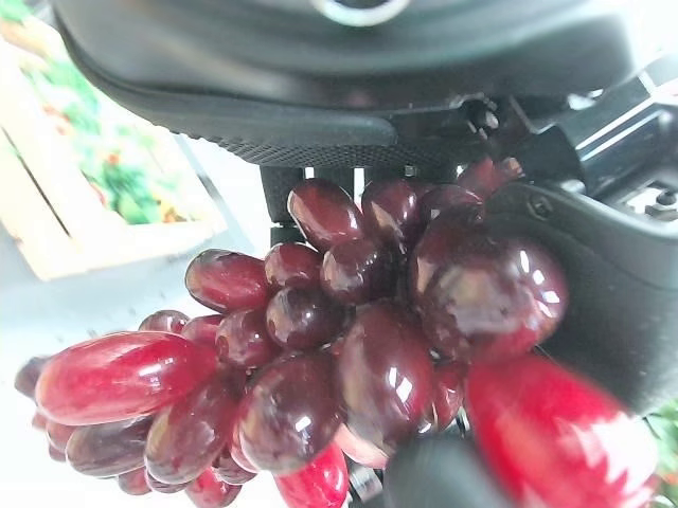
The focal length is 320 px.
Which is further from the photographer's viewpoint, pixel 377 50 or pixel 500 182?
pixel 500 182

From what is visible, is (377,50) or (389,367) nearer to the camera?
(377,50)

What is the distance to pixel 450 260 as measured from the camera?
6.9 cm

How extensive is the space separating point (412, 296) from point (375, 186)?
35mm

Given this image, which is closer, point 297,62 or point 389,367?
point 297,62

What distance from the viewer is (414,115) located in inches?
2.40

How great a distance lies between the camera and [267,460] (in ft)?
0.251

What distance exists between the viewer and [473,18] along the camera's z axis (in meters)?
0.041

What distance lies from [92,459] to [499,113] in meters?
0.126

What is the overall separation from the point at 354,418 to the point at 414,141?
6.6cm

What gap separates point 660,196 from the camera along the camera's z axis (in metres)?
0.056

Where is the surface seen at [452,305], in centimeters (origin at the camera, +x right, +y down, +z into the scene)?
(2.0, 0.8, 6.7)

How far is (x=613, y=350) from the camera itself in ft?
0.202

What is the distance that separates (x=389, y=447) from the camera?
0.235 feet

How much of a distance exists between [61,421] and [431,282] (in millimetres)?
94

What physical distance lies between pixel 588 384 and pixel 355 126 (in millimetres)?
67

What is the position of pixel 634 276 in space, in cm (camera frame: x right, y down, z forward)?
(4.5, 0.2, 5.3)

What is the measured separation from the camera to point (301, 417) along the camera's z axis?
0.245 ft

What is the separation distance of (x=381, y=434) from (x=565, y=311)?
0.046 m

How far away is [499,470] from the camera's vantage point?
2.39 inches

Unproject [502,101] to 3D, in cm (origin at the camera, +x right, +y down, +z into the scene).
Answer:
(2.8, -3.1, 6.1)
